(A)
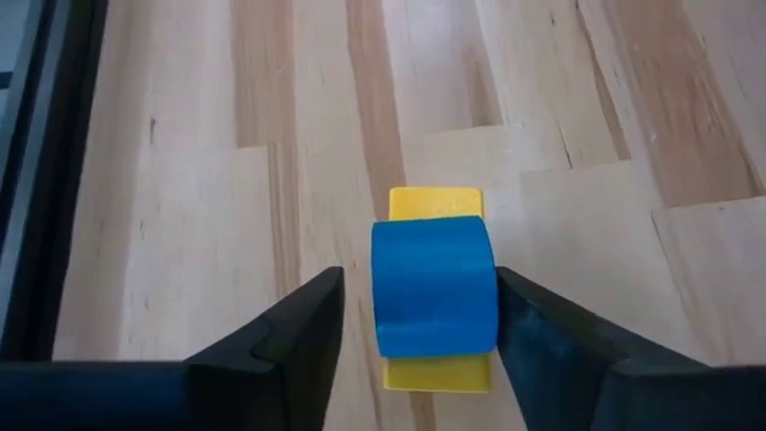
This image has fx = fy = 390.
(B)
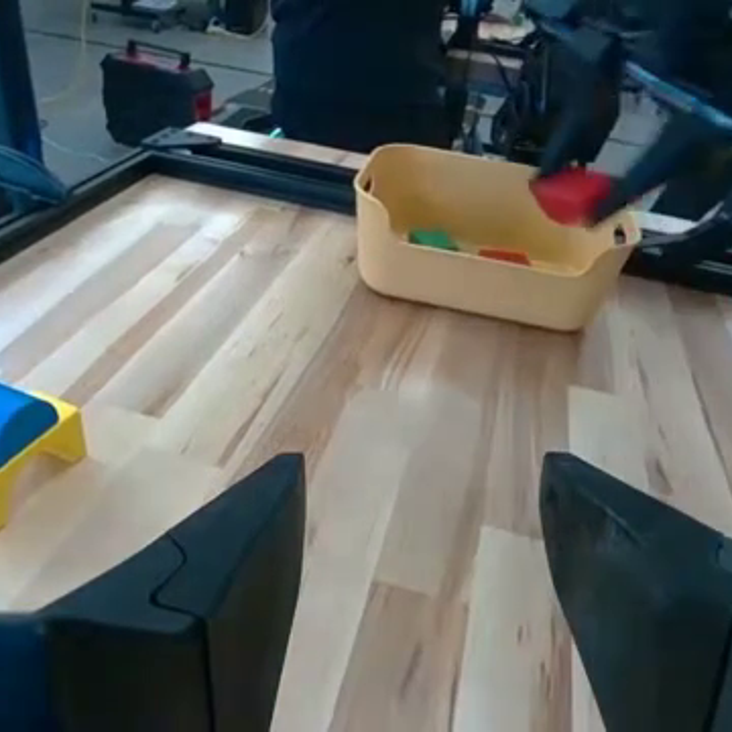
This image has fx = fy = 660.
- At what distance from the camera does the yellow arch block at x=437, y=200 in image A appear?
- about 0.111 m
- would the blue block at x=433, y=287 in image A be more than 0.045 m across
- no
